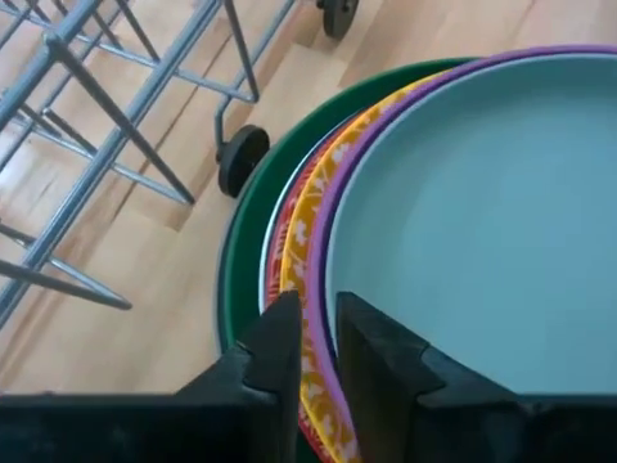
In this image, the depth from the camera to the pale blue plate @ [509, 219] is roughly 175 mm.
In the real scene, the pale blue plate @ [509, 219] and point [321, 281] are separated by 86 mm, point to point.
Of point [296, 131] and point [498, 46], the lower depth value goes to point [296, 131].
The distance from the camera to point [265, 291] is 193 mm.
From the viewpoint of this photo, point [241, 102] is 279 mm away.
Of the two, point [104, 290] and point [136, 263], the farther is point [136, 263].
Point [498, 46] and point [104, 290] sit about 285 mm from each other.
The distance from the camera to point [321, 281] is 144 mm.
